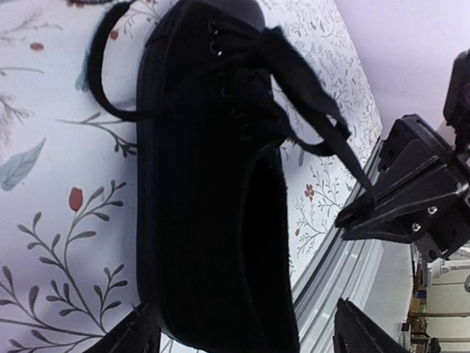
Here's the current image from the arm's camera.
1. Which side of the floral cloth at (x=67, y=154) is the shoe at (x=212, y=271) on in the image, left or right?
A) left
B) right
B)
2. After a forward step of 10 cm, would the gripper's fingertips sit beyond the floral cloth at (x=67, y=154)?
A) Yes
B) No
A)
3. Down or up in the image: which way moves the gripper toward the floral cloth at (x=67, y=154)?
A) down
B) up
B)
